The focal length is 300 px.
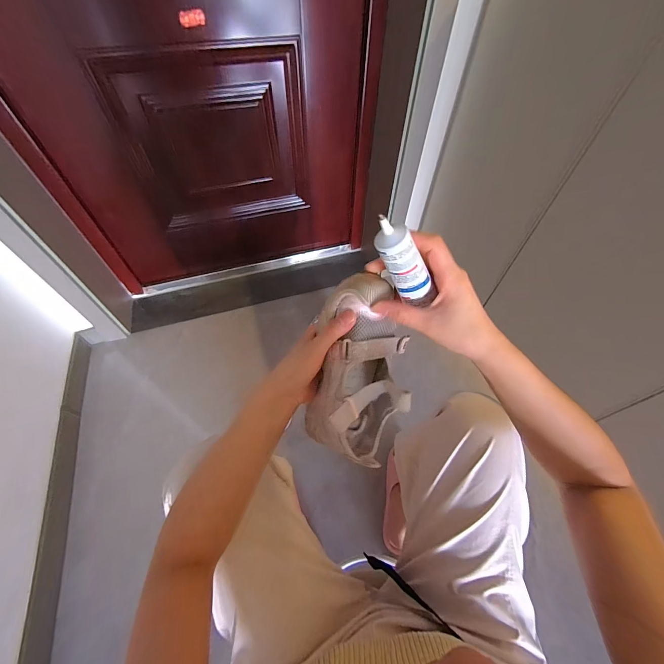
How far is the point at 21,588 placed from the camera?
2.121 ft

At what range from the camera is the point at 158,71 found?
2.513ft

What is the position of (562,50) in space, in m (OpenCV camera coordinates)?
(0.460, -0.562, 0.598)

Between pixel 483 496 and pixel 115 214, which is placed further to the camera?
pixel 115 214

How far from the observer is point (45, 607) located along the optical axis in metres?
0.67

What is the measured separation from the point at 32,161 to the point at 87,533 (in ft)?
3.16

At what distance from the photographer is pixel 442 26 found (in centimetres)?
68.7

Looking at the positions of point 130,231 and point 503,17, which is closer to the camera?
point 503,17

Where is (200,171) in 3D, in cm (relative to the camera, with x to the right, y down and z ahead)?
(-43.1, -52.5, 97.8)

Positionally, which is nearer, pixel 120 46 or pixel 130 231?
pixel 120 46

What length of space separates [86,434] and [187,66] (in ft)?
3.56

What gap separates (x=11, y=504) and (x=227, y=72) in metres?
1.20

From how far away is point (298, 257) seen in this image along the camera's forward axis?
1.47m

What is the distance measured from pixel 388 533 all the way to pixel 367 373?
23.09 inches

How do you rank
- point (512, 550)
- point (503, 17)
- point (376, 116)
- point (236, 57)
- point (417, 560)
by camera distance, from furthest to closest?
1. point (376, 116)
2. point (236, 57)
3. point (503, 17)
4. point (417, 560)
5. point (512, 550)

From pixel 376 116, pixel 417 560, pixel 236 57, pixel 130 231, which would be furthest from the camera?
pixel 130 231

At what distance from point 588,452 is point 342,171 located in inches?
42.67

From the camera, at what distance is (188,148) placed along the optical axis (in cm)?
91.7

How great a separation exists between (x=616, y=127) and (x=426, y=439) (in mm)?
645

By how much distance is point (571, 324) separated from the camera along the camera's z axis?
2.236 ft

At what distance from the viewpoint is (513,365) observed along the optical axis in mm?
299

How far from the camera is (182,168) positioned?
94.9 centimetres

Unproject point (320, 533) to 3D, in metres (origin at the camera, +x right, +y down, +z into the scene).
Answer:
(-0.030, 0.540, 0.800)
